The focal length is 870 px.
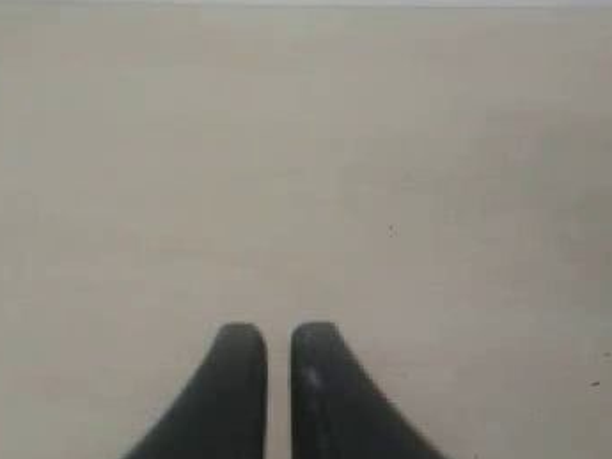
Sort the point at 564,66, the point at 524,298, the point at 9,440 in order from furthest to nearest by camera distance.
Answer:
the point at 564,66 → the point at 524,298 → the point at 9,440

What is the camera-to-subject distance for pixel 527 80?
0.571 metres

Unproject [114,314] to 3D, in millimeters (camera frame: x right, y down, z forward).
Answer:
(-84, 37, 384)

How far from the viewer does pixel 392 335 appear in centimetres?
37.4

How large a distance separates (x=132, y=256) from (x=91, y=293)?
0.031 metres

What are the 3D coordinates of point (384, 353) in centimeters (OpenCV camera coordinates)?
(3.2, 5.1, 36.5)

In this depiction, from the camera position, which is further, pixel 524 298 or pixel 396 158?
pixel 396 158

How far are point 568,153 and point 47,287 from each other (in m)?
0.293

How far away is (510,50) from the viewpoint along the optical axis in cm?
60.8

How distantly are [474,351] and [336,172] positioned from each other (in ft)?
0.487

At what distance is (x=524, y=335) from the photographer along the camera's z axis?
37.5cm

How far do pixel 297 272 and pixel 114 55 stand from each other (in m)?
0.269

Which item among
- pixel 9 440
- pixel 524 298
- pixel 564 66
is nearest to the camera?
pixel 9 440

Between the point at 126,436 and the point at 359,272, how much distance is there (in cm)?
13.4

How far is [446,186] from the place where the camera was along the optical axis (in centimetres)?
46.8

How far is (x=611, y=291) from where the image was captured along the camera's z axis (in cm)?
39.9

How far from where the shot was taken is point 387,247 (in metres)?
0.424

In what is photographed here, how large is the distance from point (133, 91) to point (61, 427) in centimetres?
27.9

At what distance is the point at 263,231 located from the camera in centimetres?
43.4

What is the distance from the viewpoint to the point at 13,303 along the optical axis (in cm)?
38.9

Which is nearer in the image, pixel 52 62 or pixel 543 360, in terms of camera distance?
pixel 543 360

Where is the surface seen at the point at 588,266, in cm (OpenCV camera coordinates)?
(13.1, 1.7, 41.4)

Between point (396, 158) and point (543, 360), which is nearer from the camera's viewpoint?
point (543, 360)
